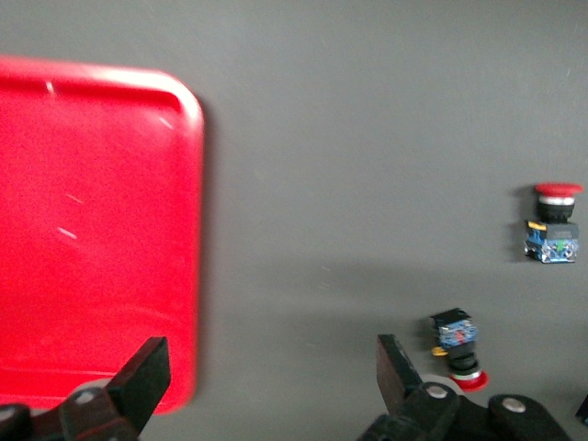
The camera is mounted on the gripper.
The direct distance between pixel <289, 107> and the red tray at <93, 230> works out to 0.234 meters.
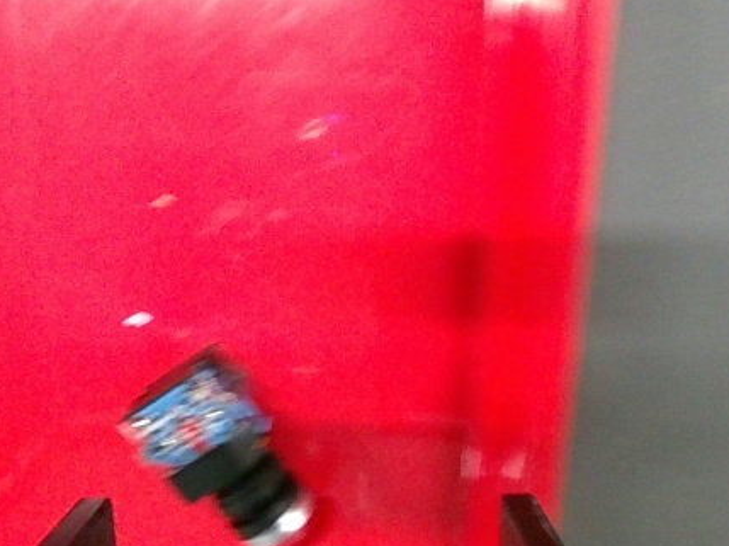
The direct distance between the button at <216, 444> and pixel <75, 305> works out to 0.071 meters.
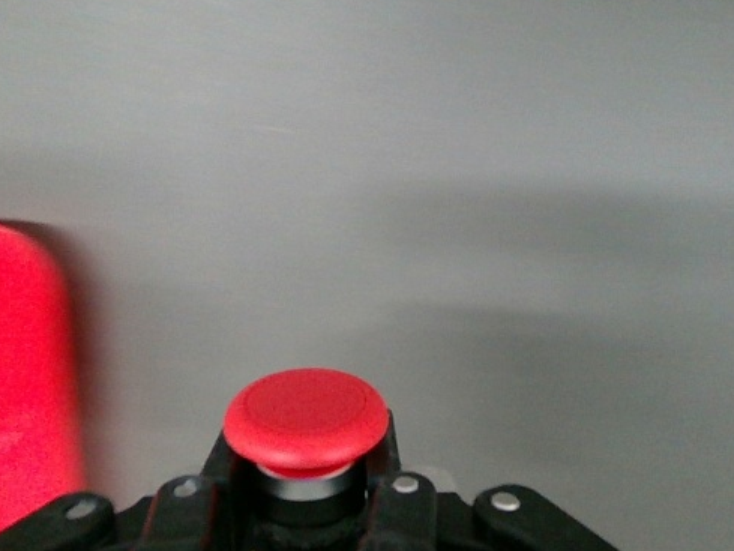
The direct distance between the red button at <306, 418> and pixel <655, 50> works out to 0.234 meters.
